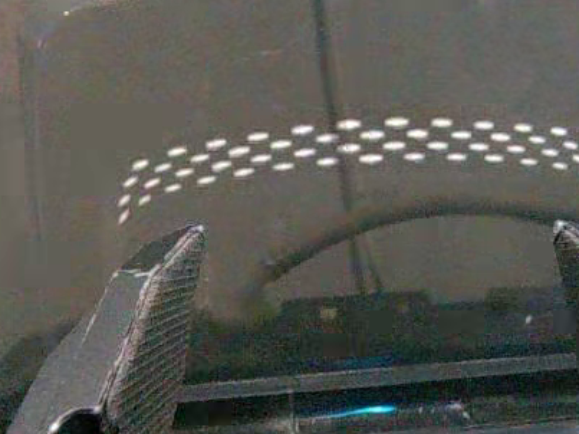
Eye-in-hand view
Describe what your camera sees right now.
A dark, glossy surface fills most of the view, with an arc of bright white spots across it and some faint, dark reflections. Two dark gripper fingers reach in from the left and right edges. Near the bottom there is a horizontal bar with a small streak of bright blue below it.

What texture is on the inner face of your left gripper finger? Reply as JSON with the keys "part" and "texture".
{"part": "left gripper finger", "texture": "fine crosshatched ridges"}

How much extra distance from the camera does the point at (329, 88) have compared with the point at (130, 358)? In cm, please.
The depth offset of the point at (329, 88) relative to the point at (130, 358) is 20.3 centimeters.

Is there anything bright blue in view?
Yes, a small streak near the bottom.

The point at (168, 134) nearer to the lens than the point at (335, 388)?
yep

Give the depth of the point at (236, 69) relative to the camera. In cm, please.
The camera's distance to the point at (236, 69) comes out to 27.3 centimeters.

